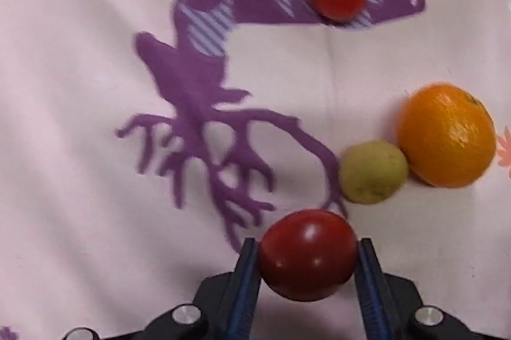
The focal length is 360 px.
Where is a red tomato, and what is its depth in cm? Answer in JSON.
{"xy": [307, 255], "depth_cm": 10.3}
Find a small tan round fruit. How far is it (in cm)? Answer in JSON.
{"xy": [372, 168], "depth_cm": 14.1}
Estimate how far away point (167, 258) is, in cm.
14.2
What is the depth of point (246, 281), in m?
0.095
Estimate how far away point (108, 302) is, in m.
0.133
